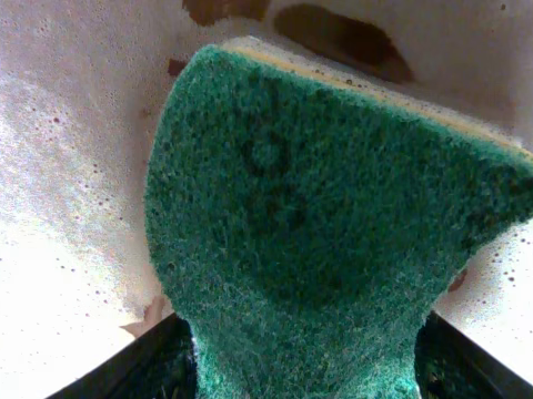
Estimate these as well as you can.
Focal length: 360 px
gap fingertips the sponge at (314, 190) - 1.8 inches
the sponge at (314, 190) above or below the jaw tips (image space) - above
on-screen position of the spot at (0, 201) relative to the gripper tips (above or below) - above
